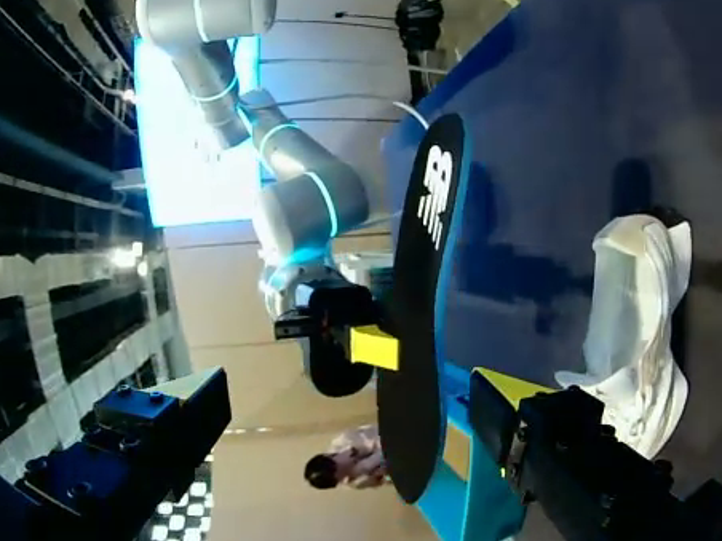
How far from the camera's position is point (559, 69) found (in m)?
0.346

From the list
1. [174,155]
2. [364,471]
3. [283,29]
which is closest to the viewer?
[174,155]

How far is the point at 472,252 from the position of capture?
64.7 cm

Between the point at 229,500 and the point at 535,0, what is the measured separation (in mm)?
2908

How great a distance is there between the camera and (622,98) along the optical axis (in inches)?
10.46

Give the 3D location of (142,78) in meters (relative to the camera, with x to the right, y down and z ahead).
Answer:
(-1.038, -0.893, 1.165)

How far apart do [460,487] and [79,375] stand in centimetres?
667.4

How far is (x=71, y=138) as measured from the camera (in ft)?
12.885

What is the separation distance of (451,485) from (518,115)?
78.6cm

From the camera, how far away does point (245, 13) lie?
11.61 inches

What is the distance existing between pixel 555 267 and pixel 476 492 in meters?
0.363

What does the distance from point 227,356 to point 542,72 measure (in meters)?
2.489

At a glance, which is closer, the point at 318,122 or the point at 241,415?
the point at 318,122

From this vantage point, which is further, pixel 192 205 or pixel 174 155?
pixel 192 205

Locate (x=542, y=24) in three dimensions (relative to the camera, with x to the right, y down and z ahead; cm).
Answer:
(27.3, -35.4, 34.5)

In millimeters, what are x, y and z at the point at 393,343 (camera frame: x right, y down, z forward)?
(21, 48, 215)

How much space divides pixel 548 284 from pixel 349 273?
60.72 inches

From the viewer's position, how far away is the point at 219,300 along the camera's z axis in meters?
2.194

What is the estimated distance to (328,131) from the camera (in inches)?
83.39

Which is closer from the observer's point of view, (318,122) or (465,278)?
(465,278)

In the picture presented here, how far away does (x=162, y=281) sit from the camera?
6.568 m

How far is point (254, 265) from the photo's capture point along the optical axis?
2.180 m

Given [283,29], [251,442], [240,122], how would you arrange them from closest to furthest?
[240,122], [283,29], [251,442]
